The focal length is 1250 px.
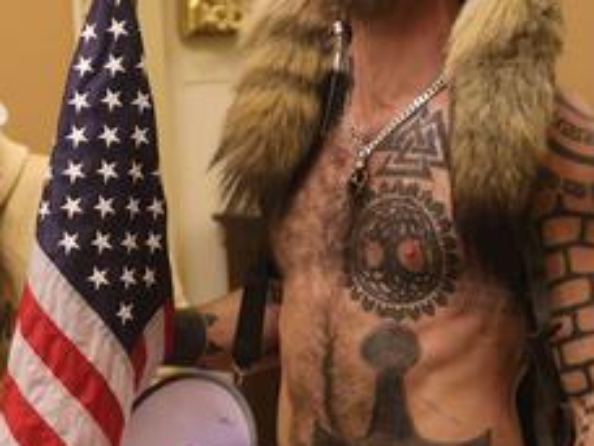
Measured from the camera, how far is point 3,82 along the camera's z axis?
3740 millimetres

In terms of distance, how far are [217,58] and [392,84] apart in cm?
246

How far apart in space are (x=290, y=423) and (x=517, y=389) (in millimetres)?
344

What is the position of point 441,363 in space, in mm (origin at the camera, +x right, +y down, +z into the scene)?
(200, 198, 1802)

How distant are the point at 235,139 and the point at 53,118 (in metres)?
1.93

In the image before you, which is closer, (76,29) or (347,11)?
(347,11)

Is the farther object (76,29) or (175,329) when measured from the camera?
(76,29)

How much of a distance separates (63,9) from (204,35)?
0.62 m

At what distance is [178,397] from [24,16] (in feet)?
6.82

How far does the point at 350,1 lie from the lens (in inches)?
74.8

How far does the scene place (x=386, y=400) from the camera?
5.95 ft

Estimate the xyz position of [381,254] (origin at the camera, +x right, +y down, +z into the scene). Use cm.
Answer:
(12, 5, 184)

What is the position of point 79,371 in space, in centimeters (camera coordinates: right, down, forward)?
(-33, 23, 189)

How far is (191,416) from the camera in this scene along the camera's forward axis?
1995 mm

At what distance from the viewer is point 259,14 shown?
2.07 meters

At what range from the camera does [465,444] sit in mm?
1790

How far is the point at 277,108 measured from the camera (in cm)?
197

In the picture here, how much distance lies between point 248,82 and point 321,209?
0.85 ft

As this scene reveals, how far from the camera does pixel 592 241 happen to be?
69.6 inches

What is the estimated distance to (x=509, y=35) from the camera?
1757mm

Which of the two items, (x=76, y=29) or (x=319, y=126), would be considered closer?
(x=319, y=126)
